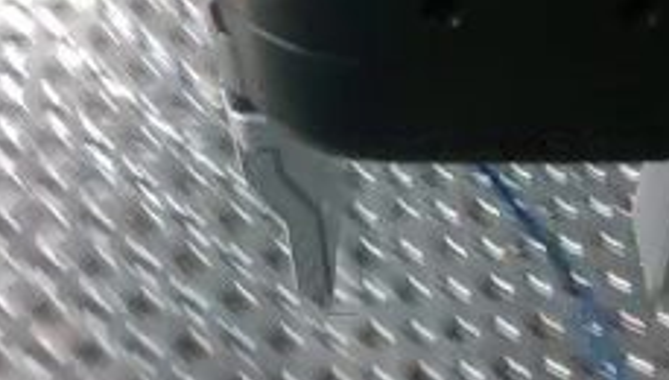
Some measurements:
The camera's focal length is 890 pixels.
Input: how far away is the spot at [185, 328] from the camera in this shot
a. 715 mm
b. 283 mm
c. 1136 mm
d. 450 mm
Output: b
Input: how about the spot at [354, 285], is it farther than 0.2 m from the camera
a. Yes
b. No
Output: a
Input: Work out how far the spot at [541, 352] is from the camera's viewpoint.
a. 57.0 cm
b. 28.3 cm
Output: b
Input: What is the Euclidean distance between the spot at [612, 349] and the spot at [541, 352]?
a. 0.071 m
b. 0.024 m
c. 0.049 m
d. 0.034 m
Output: b
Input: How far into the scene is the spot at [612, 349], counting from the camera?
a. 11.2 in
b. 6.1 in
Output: a
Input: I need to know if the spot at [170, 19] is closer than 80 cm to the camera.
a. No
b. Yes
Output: b
